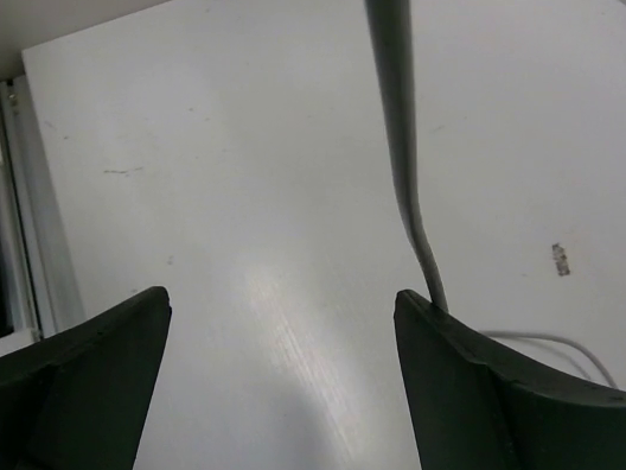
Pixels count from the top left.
Question: Give the depth of point (402, 242) relative to the camera. No need to be exact.
Answer: About 415 mm.

Question: How far is point (11, 214) from where the picture was taken? No need to be exact.
Answer: About 442 mm.

Question: Tell me whether point (123, 463) is closer to the camera than point (161, 303).
Answer: Yes.

